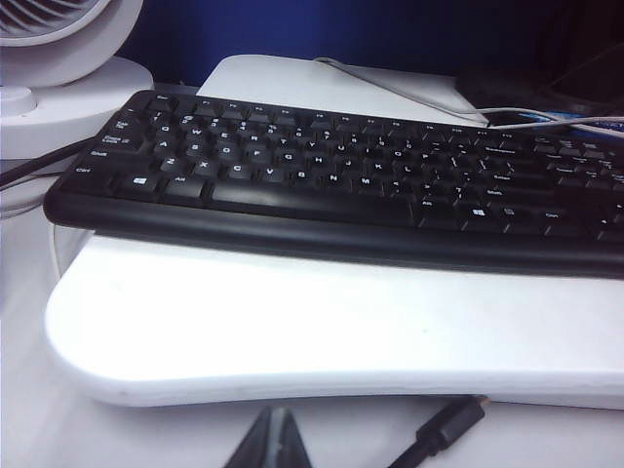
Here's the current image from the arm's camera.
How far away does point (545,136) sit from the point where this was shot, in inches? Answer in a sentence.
The camera is separated from point (545,136) by 13.4 inches.
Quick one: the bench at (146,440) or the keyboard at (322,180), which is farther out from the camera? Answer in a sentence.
From the camera's viewpoint, the farther of the keyboard at (322,180) and the bench at (146,440) is the keyboard.
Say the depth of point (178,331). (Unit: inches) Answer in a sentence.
Point (178,331) appears at a camera distance of 7.7 inches.
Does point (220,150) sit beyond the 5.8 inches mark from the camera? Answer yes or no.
yes
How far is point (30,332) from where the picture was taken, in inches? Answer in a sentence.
The estimated depth of point (30,332) from the camera is 9.9 inches.
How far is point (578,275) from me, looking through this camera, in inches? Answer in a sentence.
The distance from the camera to point (578,275) is 9.8 inches.
